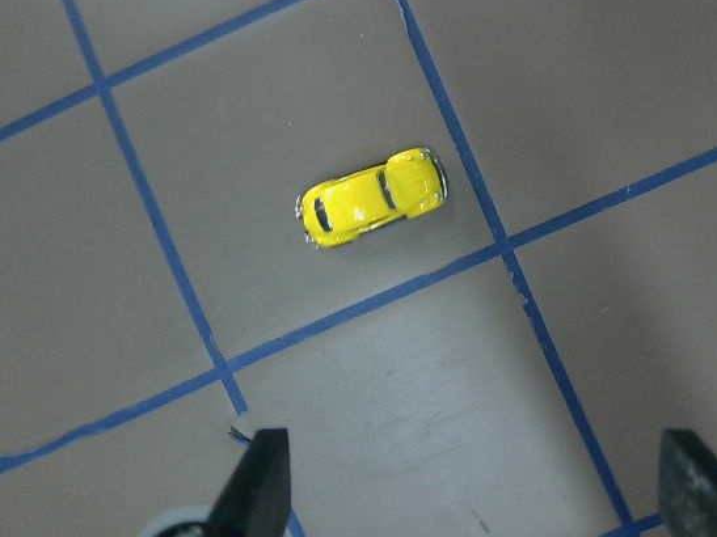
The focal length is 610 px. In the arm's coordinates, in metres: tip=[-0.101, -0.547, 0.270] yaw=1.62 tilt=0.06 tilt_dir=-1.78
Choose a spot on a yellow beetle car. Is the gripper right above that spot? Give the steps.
Yellow beetle car: pixel (406, 186)
Going straight down, the gripper lands at: (463, 271)
Gap right in the image ≈ -0.037 m
Gap up in the image ≈ 0.062 m
Image right, in the arm's axes = (cos(yaw), sin(yaw)) = (cos(1.62), sin(1.62)) = (-0.049, 0.999)
Image up, in the arm's axes = (-sin(yaw), cos(yaw)) = (-0.999, -0.049)
Move = gap right × image right + gap up × image up = -0.037 × (-0.049, 0.999) + 0.062 × (-0.999, -0.049) = (-0.060, -0.040) m
Target = tip + move = (-0.101, -0.547) + (-0.060, -0.040) = (-0.161, -0.587) m
Distance to move = √((-0.060)² + (-0.040)²) = 0.072 m
Lined up (within 0.02 m)? 0.072 ≥ 0.02, so no
